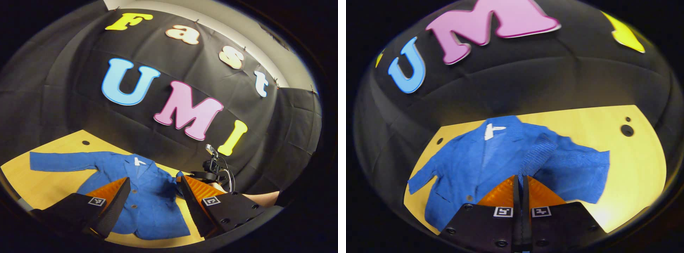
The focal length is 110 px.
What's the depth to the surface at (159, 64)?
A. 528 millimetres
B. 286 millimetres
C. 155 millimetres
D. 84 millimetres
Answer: A. 528 millimetres
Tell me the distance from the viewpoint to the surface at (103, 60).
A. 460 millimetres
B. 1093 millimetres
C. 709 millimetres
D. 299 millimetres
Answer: A. 460 millimetres
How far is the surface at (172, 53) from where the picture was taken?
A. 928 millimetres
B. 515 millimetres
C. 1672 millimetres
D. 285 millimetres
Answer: B. 515 millimetres
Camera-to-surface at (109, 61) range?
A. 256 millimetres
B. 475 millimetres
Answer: B. 475 millimetres
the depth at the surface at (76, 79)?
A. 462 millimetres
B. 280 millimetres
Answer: A. 462 millimetres
